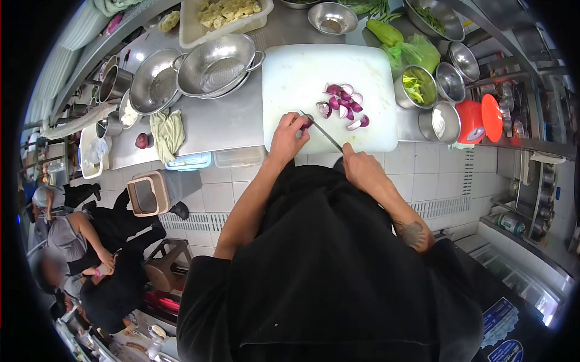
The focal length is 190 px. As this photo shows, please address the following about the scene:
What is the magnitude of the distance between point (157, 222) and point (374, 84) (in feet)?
7.037

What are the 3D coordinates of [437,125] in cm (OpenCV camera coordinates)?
(47.2, -21.5, 51.8)

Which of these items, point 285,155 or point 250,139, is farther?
point 250,139

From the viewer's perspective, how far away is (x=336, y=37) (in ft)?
1.508

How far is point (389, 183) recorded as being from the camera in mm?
358

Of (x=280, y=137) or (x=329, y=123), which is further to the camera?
(x=329, y=123)

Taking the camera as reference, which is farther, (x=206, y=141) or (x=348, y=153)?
(x=206, y=141)

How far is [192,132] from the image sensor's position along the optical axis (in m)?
0.517

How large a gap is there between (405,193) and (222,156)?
1397 mm

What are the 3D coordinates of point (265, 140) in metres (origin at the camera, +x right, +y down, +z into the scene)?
(-0.109, -0.127, 0.504)

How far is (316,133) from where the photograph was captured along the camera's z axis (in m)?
0.508

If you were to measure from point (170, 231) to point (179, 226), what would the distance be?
174 millimetres

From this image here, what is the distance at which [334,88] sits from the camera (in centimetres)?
45.6

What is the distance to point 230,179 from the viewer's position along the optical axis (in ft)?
4.587

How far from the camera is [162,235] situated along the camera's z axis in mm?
1540

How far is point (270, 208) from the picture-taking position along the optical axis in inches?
15.94

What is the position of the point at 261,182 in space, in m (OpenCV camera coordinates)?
(-0.097, -0.008, 0.414)

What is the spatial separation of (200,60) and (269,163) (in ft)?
1.342

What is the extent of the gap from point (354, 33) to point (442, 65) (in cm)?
31.8

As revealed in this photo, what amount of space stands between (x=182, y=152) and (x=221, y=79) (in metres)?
0.273

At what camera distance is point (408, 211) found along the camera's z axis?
34.4cm
